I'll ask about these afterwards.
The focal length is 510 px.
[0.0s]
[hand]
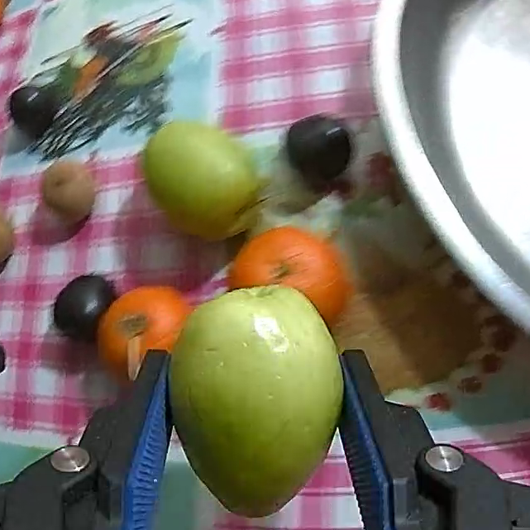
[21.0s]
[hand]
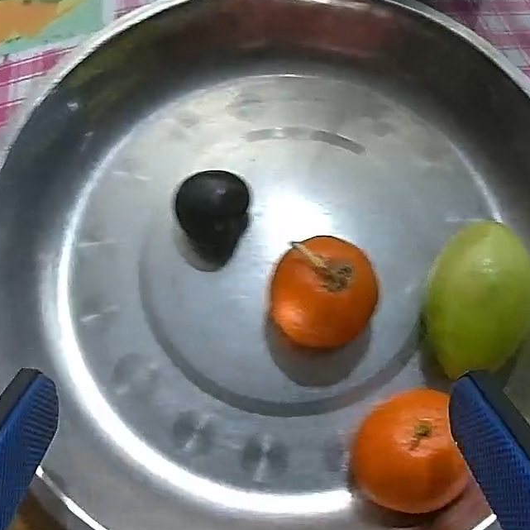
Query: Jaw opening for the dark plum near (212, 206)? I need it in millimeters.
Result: 26 mm
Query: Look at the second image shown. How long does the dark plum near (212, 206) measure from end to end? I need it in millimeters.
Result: 38 mm
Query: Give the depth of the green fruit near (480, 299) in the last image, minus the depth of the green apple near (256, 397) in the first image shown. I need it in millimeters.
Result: 51 mm
